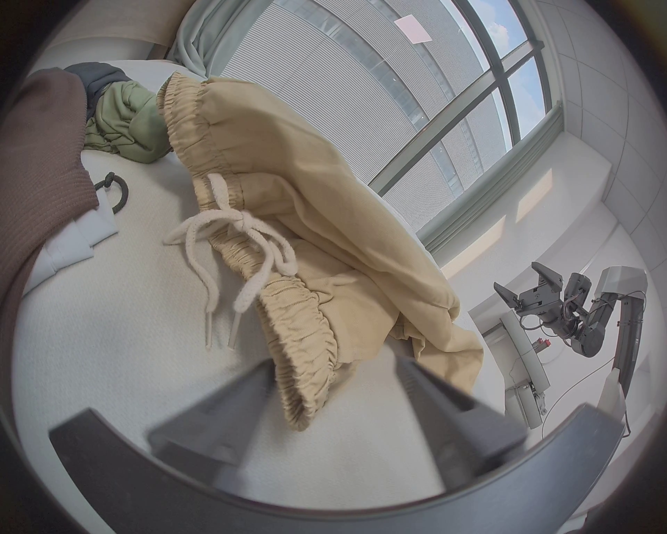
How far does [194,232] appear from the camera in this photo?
0.294 feet

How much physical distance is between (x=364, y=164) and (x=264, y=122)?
139.5 cm

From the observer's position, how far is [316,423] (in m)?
0.081

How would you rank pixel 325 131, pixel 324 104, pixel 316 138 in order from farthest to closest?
pixel 325 131
pixel 324 104
pixel 316 138

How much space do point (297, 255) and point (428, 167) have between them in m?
1.585

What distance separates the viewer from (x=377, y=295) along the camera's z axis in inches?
5.24

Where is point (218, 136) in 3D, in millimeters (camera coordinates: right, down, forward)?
(-65, -75, 77)

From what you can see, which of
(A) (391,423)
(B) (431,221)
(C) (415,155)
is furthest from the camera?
(B) (431,221)

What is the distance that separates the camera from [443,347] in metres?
0.164

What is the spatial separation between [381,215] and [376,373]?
0.126 m

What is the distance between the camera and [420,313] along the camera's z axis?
13.9cm

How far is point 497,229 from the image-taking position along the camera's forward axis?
4.803 feet

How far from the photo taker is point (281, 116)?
73mm

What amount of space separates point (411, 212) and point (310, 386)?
1764 mm

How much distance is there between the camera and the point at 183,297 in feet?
0.253

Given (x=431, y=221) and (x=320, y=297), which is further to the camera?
(x=431, y=221)

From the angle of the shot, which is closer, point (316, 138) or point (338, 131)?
point (316, 138)

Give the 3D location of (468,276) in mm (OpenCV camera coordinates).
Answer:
(1427, 95, 1618)

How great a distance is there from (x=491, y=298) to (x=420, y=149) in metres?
1.626

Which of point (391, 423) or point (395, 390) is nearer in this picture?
point (391, 423)

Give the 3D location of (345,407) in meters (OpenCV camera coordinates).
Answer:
(0.009, 0.091, 0.099)

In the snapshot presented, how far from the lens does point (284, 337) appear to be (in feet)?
0.230

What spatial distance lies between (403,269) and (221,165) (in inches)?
5.24
